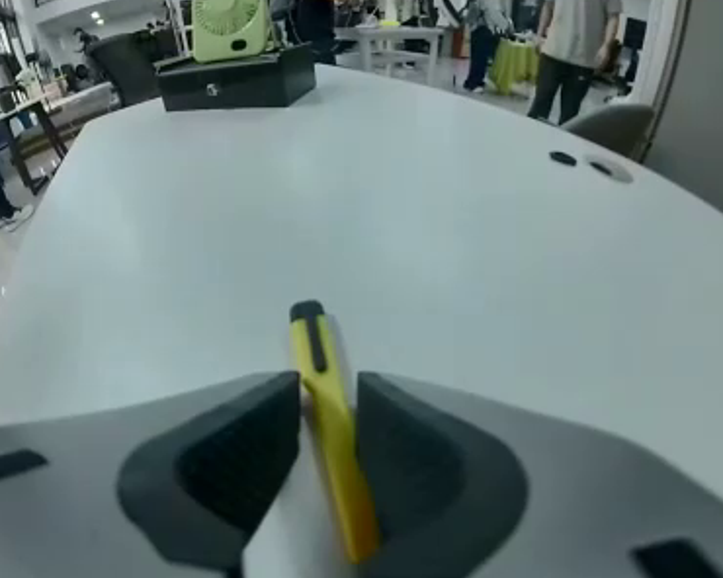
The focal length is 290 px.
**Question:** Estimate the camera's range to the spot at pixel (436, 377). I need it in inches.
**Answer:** The camera is 5.2 in from the spot at pixel (436, 377).

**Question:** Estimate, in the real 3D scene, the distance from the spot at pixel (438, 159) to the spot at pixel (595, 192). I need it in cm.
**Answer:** Somewhere around 15.1 cm.

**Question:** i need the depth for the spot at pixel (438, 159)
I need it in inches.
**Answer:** Around 10.2 in.

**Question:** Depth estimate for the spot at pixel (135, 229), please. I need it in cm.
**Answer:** Close to 19.1 cm.

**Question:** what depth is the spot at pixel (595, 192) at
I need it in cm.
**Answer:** I'd say 22.8 cm.

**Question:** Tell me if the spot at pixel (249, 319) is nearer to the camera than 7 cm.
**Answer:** no

